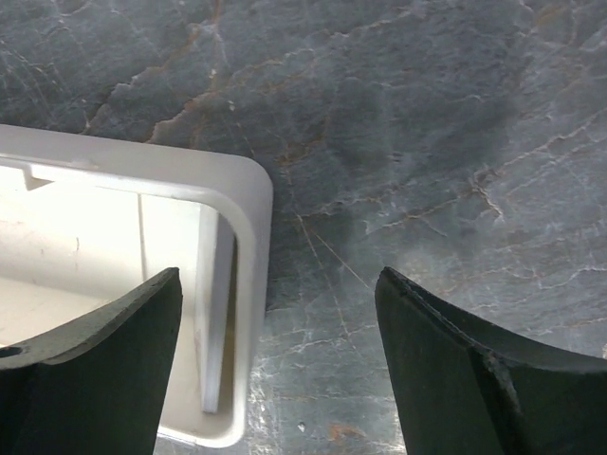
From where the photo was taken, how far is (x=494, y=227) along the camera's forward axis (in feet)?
0.520

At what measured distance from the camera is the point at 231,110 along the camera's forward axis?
16.0 cm

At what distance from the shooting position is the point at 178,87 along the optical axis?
160 mm

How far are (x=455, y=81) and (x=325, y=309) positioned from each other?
10.7 cm

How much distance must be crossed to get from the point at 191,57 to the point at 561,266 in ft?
0.533

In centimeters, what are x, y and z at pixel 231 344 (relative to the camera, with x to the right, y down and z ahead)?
(-2.6, 4.2, 14.6)

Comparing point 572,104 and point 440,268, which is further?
point 440,268

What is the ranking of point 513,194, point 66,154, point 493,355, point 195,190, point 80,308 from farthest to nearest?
point 80,308
point 513,194
point 66,154
point 195,190
point 493,355

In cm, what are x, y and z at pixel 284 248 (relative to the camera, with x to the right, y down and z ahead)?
(-0.9, 0.9, 17.9)

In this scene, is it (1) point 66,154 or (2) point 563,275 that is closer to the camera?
(1) point 66,154

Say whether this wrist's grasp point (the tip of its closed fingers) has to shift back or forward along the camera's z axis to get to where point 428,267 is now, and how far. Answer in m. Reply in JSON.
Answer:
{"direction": "forward", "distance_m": 0.021}

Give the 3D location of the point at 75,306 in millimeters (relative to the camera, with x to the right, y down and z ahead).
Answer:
(-114, 40, 198)

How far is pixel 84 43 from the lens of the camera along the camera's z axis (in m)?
0.160

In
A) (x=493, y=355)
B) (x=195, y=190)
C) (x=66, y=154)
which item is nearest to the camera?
(x=493, y=355)

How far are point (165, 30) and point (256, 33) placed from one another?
3.6cm

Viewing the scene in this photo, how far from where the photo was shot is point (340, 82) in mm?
149

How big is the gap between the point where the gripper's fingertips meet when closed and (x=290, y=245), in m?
0.031

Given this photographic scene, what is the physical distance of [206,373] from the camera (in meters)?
0.146

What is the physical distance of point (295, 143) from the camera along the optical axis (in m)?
0.160

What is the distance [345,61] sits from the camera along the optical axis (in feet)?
0.478

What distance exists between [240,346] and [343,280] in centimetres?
5.8

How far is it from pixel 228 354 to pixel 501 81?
0.134 metres

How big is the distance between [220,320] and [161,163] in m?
0.057

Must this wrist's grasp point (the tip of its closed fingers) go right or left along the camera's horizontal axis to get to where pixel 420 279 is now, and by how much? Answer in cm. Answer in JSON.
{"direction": "right", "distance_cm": 5.8}

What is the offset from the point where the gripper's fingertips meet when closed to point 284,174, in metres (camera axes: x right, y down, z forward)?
(0.001, -0.039, 0.017)

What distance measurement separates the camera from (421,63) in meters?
0.142

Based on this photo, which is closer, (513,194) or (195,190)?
(195,190)
